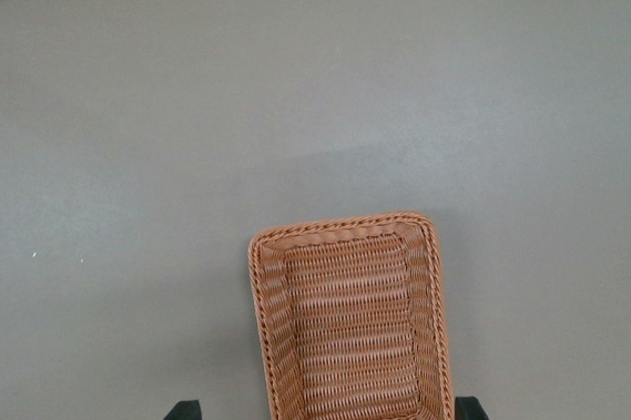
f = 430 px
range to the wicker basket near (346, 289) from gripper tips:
44.3 centimeters
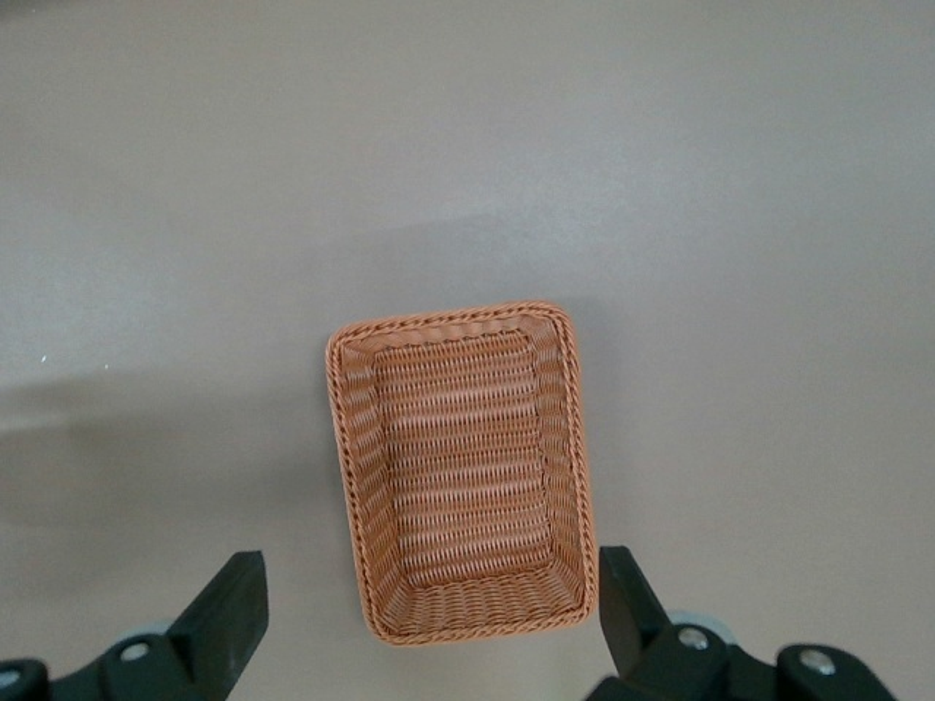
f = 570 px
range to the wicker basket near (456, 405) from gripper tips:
44.2 centimeters
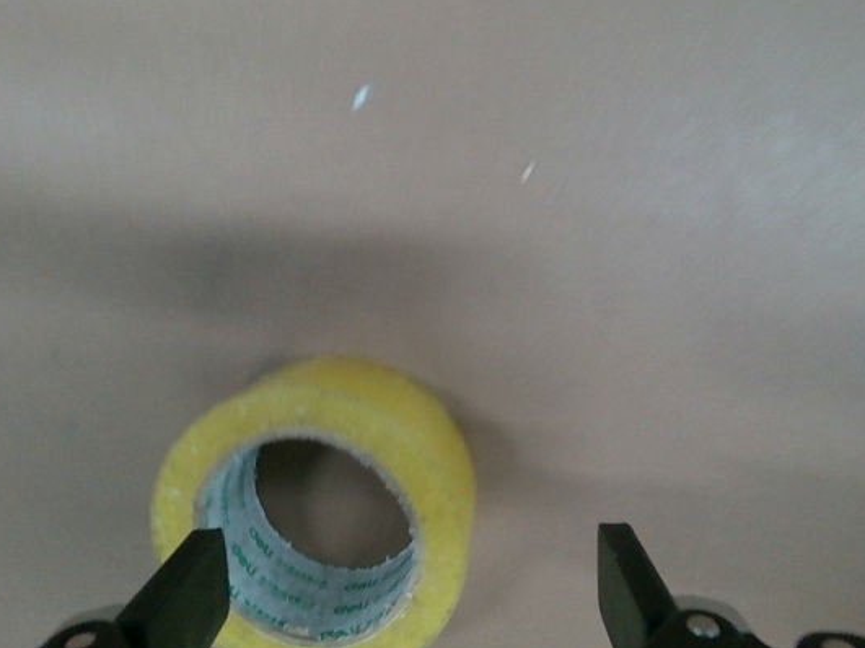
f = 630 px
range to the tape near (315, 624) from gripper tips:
7.9 centimeters
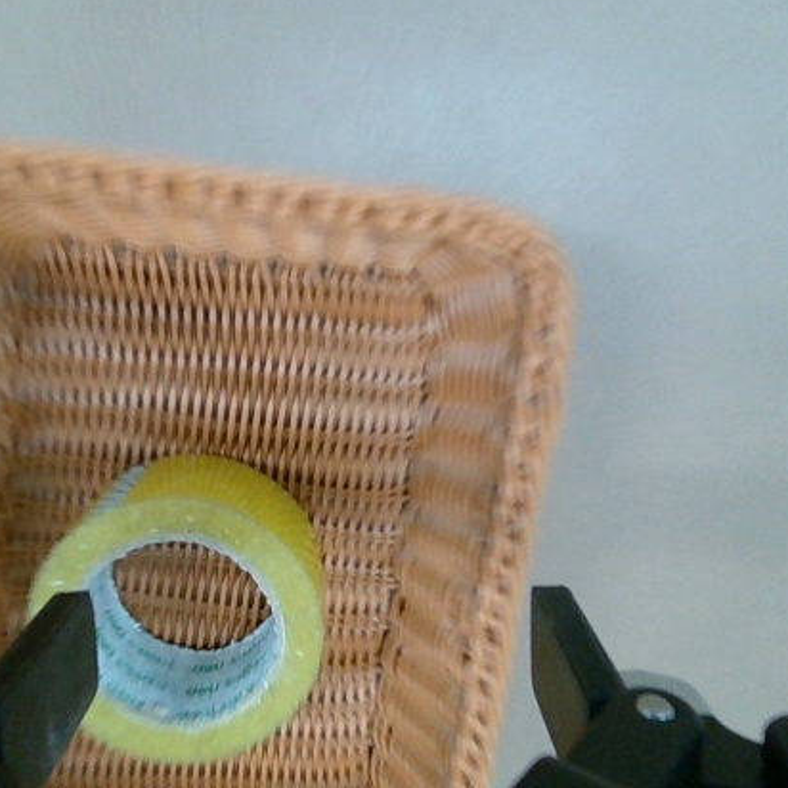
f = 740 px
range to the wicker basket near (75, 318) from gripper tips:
18.2 centimeters
